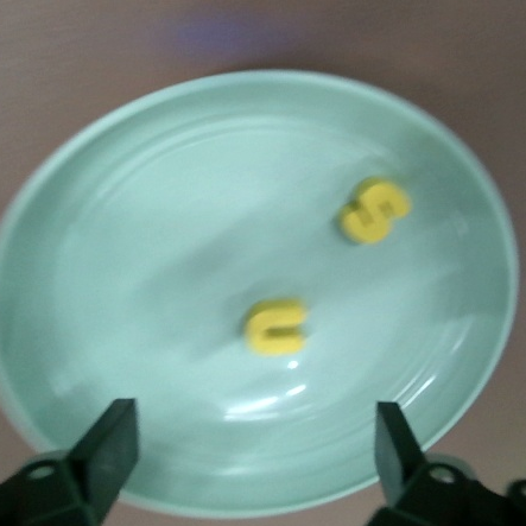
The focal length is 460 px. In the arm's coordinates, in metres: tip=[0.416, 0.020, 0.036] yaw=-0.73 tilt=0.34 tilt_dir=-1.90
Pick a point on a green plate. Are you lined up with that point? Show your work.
Green plate: at (188, 210)
Going straight down, the gripper lands at: (251, 349)
Error right in the picture ≈ -0.020 m
Error up in the picture ≈ 0.066 m
Picture right, in the arm's axes = (cos(yaw), sin(yaw)) = (cos(-0.73), sin(-0.73)) = (0.745, -0.667)
Picture up, in the arm's axes = (-sin(yaw), cos(yaw)) = (0.667, 0.745)
Move = error right · picture right + error up · picture up = -0.020 · (0.745, -0.667) + 0.066 · (0.667, 0.745) = (0.029, 0.063) m
Goal = tip + move = (0.416, 0.020) + (0.029, 0.063) = (0.445, 0.083) m
Length of the move = √(0.029² + 0.063²) = 0.069 m
Lined up (within 0.02 m)? 0.069 ≥ 0.02, so no
